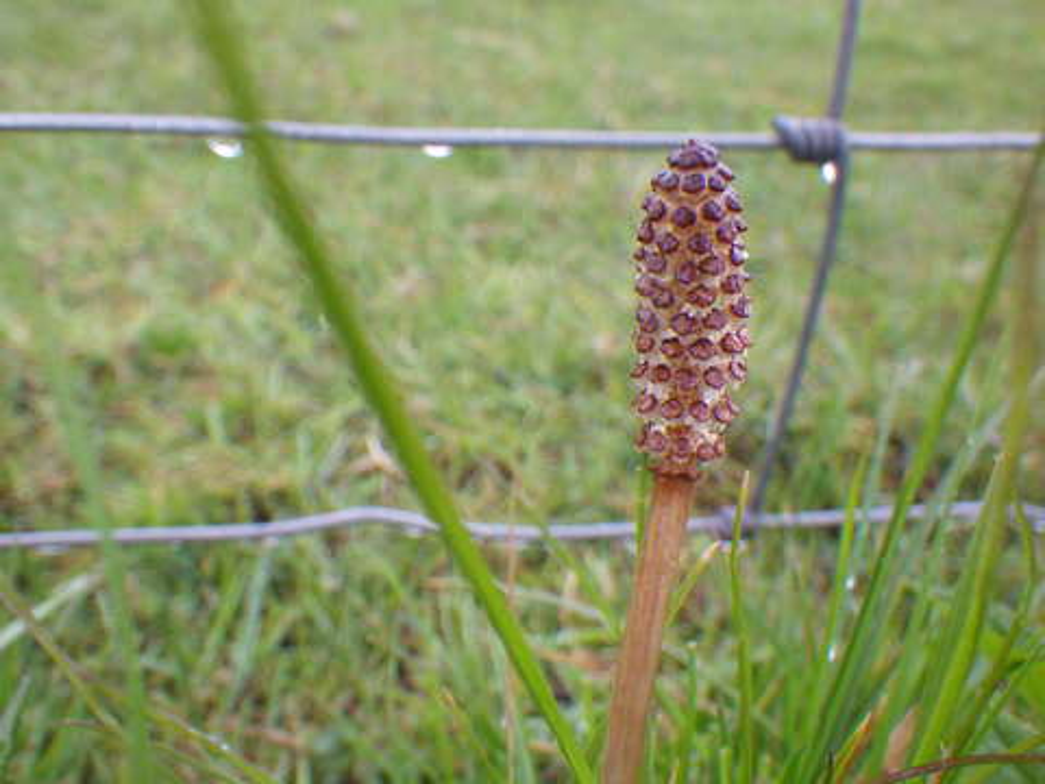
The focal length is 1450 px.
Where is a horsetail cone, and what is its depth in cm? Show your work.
Pixel: (689, 312)
Endpoints: (684, 473), (697, 142)
Size in the image = √((697 − 684)² + (473 − 142)²) = 331 px
Real size ≈ 3.0 cm
Depth = focal length × real size ÷ size in the image = 1450 × 3.0 ÷ 331 = 13.1 cm
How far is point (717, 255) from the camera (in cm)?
13.0
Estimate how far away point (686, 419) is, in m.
0.133
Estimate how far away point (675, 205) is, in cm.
13.0
